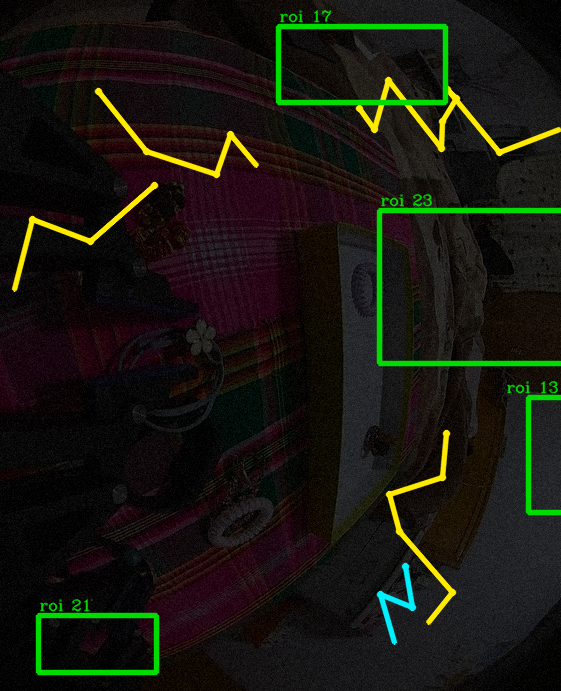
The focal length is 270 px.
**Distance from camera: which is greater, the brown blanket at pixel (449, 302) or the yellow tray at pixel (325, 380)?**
The brown blanket

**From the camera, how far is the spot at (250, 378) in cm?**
15.9 cm

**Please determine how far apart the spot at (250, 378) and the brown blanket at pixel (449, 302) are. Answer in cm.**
94.7 cm

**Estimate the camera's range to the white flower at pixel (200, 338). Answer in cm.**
11.9 cm

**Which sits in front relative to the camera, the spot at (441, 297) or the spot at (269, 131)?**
The spot at (269, 131)

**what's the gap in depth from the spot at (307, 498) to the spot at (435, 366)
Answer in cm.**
47.0 cm

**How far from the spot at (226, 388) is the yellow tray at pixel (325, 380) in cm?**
6.9 cm

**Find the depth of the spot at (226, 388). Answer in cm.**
14.8 cm

